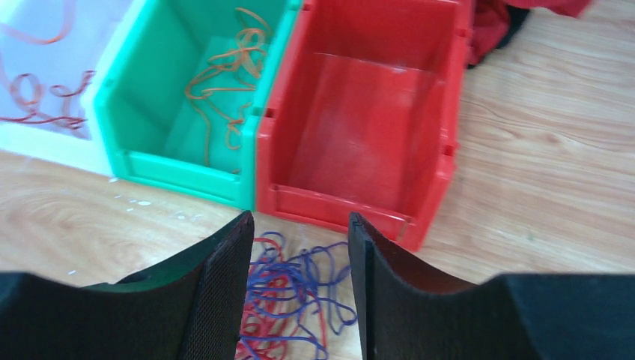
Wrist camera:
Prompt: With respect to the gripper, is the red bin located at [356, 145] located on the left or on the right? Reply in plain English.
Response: Confirmed: right.

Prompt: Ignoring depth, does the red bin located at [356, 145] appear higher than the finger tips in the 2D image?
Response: Yes.

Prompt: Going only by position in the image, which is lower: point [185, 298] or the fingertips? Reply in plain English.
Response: Point [185, 298] is lower in the image.

